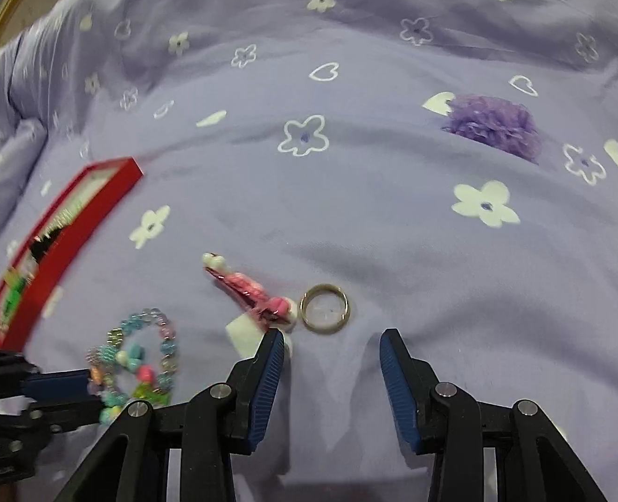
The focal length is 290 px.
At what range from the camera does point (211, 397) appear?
73 millimetres

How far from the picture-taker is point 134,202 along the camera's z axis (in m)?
0.247

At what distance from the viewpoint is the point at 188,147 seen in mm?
269

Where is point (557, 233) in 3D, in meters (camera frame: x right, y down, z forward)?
(0.138, -0.012, 0.115)

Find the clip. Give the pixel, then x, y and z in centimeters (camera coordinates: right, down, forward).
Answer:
[248,292], at (-2.9, 2.0, 13.4)

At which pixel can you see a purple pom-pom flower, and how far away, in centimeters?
(495, 124), 15.4 centimeters

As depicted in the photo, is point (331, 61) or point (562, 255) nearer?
point (562, 255)

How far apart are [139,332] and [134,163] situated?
0.216 m

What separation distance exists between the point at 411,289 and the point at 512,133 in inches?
5.37

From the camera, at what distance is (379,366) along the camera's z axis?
4.33 inches

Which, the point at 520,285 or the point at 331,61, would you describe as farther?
the point at 331,61

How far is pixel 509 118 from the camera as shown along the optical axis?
15.1cm

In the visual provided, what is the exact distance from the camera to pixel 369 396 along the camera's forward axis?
0.103 metres

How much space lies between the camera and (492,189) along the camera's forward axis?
148 mm

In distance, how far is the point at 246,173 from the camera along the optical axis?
0.695ft

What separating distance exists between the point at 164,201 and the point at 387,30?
334 millimetres

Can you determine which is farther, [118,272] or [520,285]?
[118,272]

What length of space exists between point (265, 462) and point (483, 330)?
0.355ft

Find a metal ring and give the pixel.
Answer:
[325,307]

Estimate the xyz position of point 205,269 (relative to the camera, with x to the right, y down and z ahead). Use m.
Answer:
(-0.057, 0.010, 0.150)
